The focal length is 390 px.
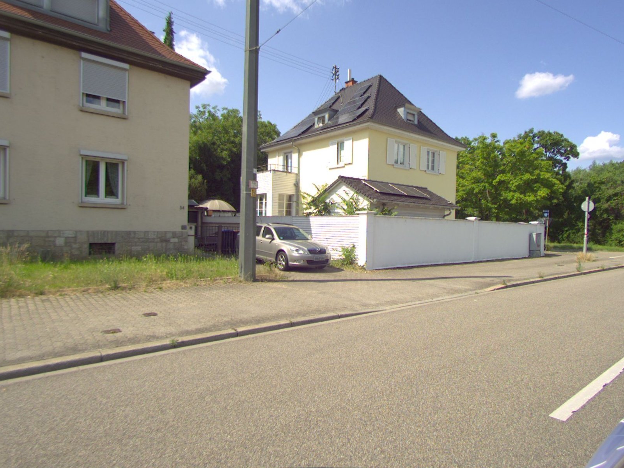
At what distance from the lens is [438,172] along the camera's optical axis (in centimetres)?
2530

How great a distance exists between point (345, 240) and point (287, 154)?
17.0m

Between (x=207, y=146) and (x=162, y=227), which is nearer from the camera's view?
(x=162, y=227)

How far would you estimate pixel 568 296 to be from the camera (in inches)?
360

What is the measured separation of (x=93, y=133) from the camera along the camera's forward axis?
42.8 ft

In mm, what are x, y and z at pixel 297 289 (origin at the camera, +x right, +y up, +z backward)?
(-326, -1256, -9134)

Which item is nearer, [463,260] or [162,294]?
[162,294]

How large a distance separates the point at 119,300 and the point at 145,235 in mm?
7432

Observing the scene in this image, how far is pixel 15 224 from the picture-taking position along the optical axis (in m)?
11.9

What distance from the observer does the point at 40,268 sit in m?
9.95

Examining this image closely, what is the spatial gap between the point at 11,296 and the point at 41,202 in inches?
241

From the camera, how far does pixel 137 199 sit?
14005mm

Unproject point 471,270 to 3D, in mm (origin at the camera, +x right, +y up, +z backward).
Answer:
(5712, -1268, -13685)

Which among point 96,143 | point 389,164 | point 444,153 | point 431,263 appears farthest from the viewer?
point 444,153

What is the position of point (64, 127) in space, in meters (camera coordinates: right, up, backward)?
(-7.89, 3.26, -12.53)

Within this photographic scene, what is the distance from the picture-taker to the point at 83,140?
12901 mm

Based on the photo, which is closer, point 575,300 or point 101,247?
point 575,300

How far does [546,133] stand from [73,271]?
174 feet

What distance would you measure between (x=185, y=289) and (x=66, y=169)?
286 inches

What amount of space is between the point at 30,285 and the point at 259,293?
14.2 ft

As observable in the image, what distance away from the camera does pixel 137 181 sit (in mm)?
13999

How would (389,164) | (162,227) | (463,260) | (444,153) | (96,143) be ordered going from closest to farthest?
1. (96,143)
2. (162,227)
3. (463,260)
4. (389,164)
5. (444,153)

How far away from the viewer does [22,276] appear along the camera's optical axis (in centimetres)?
839
